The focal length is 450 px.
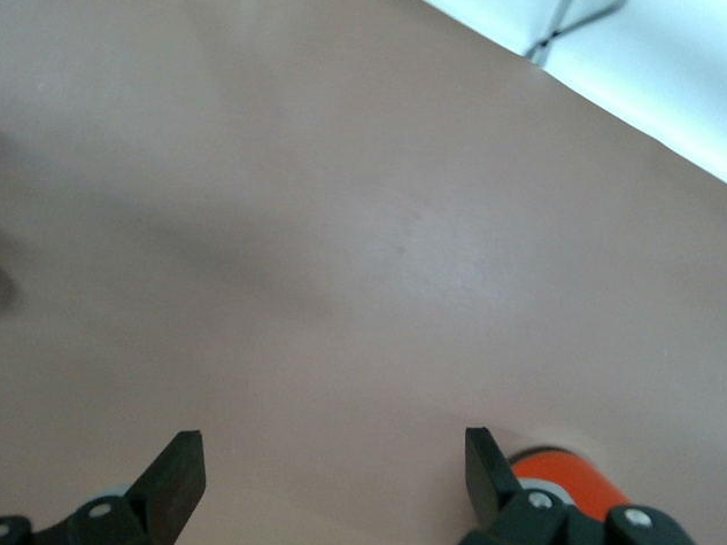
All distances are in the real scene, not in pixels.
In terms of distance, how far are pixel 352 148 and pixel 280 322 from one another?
0.23m

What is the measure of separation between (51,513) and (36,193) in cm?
40.2

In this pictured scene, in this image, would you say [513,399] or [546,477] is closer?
[546,477]

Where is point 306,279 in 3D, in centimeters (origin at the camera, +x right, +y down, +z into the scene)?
(-7.1, 0.9, 54.9)

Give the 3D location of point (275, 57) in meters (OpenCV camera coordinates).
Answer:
(-0.103, -0.250, 0.515)

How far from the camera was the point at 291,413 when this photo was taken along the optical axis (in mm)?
569

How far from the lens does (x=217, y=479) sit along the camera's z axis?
57.3 centimetres

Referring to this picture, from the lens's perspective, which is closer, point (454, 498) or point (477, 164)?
point (477, 164)

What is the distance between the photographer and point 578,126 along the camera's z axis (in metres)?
0.55

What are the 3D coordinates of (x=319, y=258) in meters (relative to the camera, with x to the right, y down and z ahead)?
(-0.054, -0.017, 0.547)

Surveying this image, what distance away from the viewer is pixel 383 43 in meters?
0.52

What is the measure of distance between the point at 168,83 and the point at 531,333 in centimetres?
53.9

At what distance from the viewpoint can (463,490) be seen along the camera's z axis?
60.1 cm

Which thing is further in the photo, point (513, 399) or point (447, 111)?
point (513, 399)

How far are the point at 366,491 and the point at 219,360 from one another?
0.859 feet

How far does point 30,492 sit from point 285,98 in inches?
23.01

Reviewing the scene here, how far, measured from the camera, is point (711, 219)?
1.893 ft

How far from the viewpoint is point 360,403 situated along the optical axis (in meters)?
0.57

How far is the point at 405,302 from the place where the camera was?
0.56 metres

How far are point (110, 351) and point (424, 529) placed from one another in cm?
47.3

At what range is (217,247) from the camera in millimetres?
537
